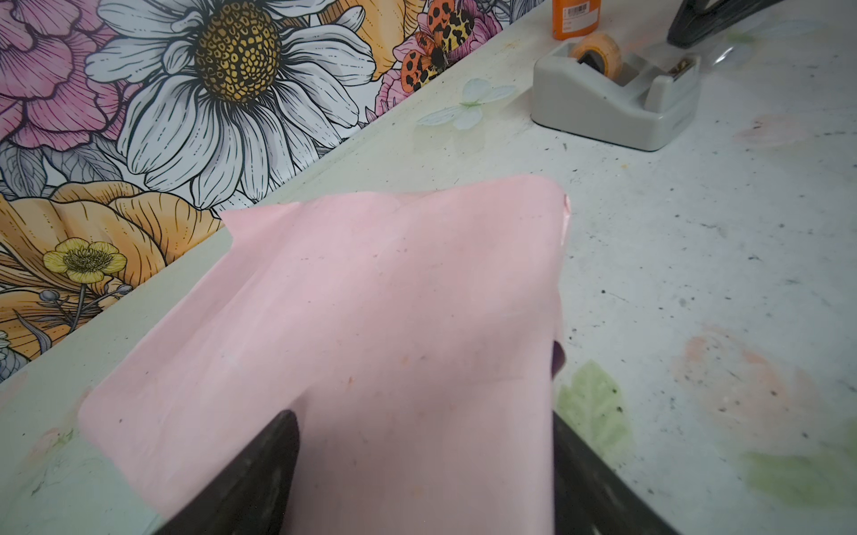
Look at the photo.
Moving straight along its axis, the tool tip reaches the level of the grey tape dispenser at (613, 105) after 186 mm.
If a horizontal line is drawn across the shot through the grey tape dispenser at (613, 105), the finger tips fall below it.
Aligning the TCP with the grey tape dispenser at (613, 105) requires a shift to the right.
